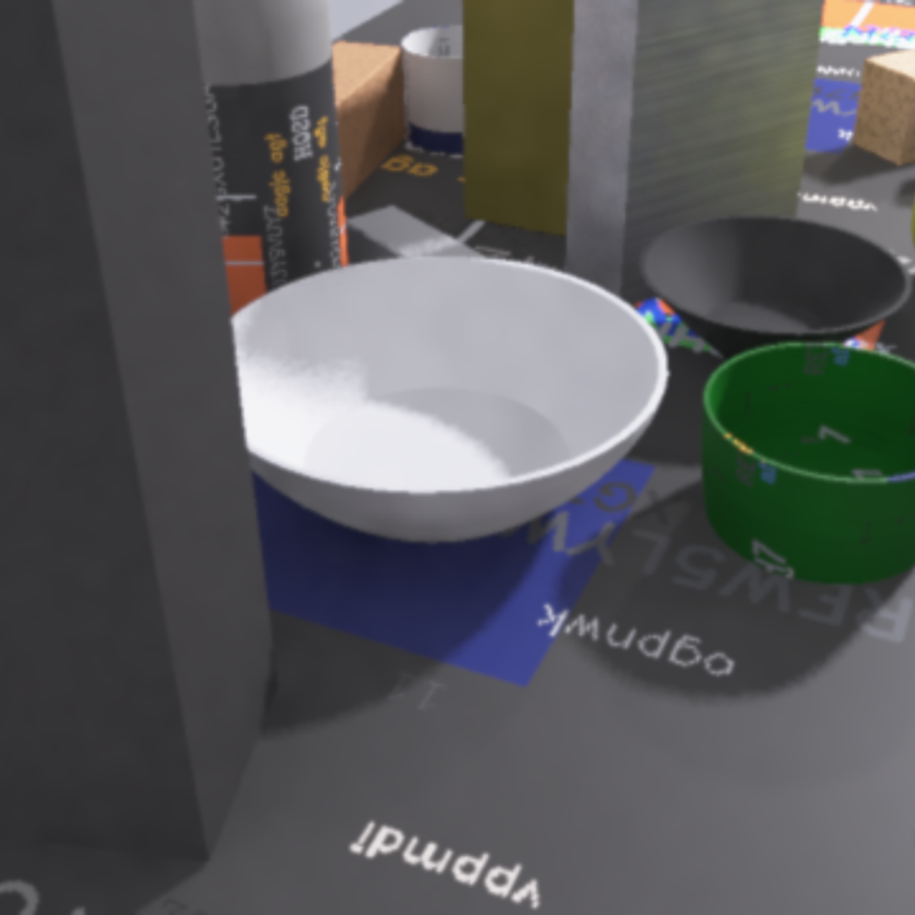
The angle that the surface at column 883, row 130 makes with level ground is 90 degrees.
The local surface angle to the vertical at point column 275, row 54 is 0 degrees.
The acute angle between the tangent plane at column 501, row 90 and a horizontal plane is 90 degrees.
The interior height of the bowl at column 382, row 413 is 0.034 meters.
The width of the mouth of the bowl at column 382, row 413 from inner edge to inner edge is 0.126 meters.
